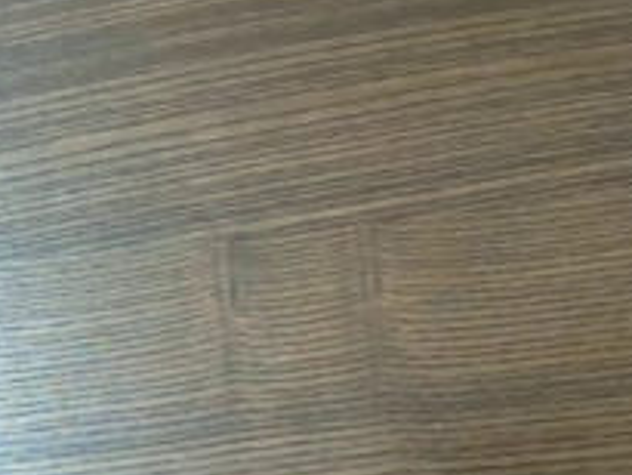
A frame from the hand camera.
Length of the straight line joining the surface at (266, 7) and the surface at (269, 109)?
1.1 inches
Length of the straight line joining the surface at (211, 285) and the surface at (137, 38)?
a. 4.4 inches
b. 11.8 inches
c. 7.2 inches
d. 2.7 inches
d
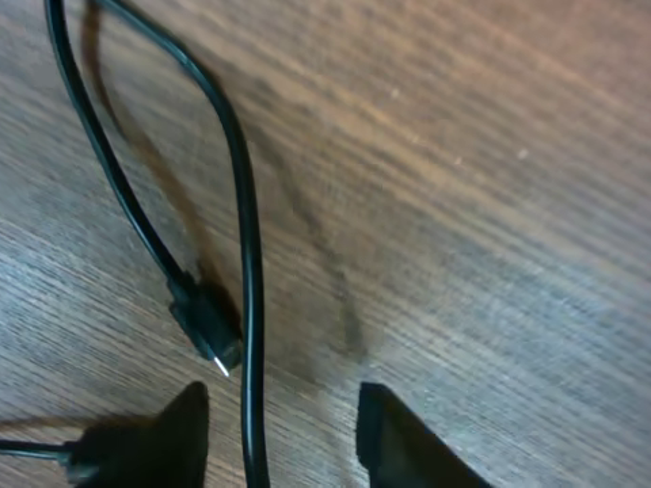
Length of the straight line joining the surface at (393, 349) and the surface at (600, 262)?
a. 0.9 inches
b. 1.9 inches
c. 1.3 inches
b
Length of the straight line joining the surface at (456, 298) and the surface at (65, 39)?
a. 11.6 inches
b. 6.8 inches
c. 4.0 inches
c
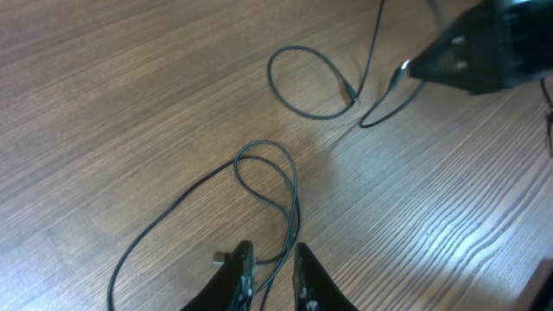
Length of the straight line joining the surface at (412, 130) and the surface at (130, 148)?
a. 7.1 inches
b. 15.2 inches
b
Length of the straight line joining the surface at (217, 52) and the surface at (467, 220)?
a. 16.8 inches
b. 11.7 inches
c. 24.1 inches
a
